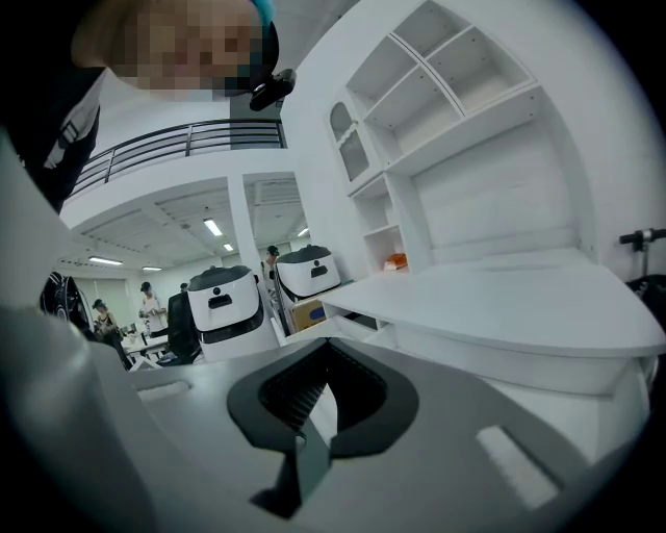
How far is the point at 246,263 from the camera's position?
5.661 ft

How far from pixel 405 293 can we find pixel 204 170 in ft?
8.171

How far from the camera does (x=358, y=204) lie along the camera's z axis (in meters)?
0.868

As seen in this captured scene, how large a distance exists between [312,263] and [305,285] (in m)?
0.189

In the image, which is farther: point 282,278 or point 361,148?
point 282,278

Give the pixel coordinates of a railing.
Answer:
[188,141]

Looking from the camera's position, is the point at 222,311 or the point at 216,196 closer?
the point at 222,311

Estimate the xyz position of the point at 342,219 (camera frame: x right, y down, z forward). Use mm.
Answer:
(95, -405, 1362)

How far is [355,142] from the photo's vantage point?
0.694 meters

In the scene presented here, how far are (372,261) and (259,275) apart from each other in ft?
4.682

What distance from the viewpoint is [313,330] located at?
685mm

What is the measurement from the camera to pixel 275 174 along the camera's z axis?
1991 mm

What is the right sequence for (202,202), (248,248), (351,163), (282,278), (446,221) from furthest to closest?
(202,202), (248,248), (282,278), (351,163), (446,221)

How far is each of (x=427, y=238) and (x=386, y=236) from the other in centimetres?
26.2

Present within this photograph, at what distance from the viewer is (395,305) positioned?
0.400 metres

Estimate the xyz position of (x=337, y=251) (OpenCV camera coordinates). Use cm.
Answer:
(5.6, -13.6, 158.3)

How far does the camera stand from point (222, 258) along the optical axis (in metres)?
4.482

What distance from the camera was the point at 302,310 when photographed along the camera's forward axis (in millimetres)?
952
